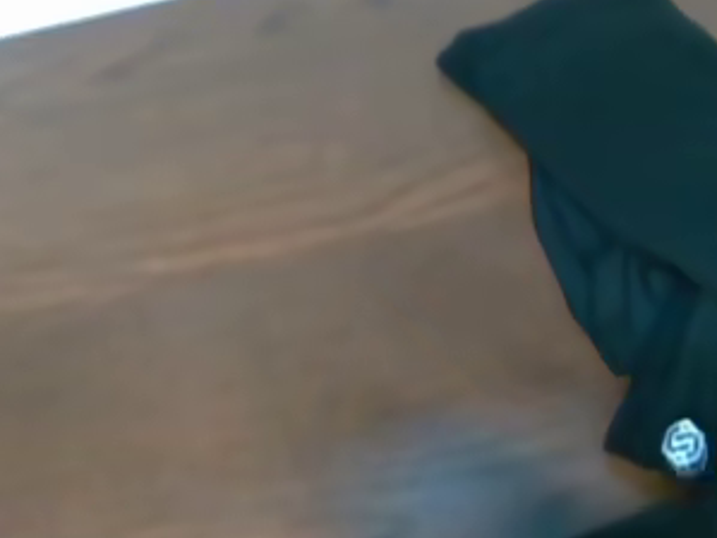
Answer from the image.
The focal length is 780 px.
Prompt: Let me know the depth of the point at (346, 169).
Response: 50.6 cm or so.

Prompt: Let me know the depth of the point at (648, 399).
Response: 34.3 cm or so.

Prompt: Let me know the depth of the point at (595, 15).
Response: 54.1 cm or so.

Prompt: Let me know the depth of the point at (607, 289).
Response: 38.8 cm or so.

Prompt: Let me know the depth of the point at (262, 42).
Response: 62.3 cm or so.

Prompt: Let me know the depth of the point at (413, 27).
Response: 60.3 cm or so.

